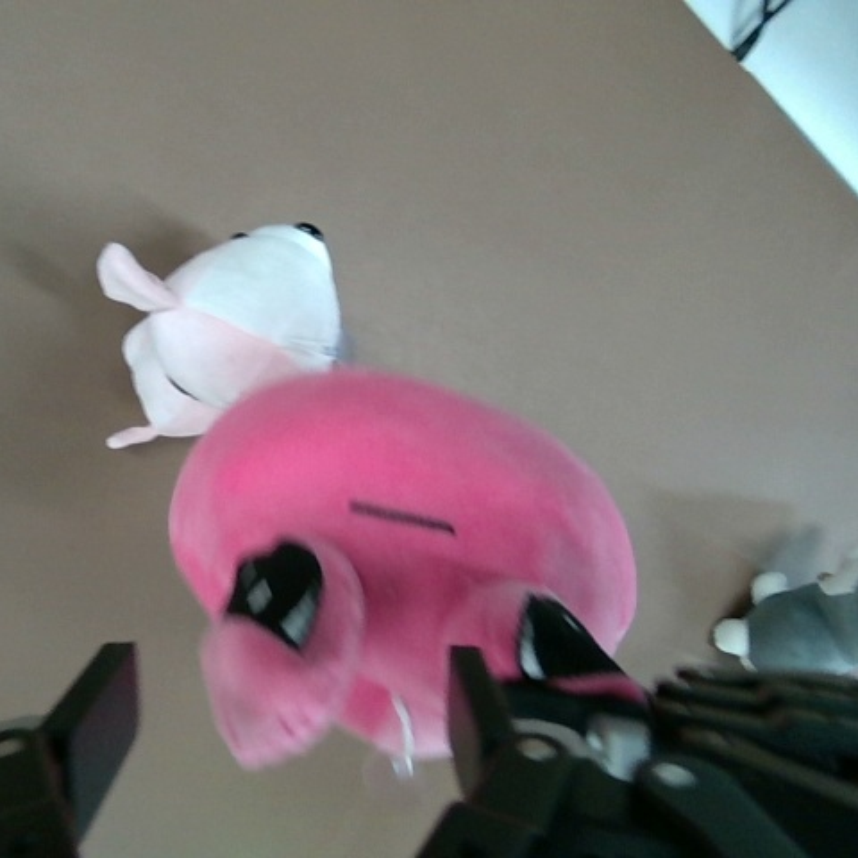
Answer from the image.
aligned with the toy at pixel (x=247, y=317) within 4.6 cm? no
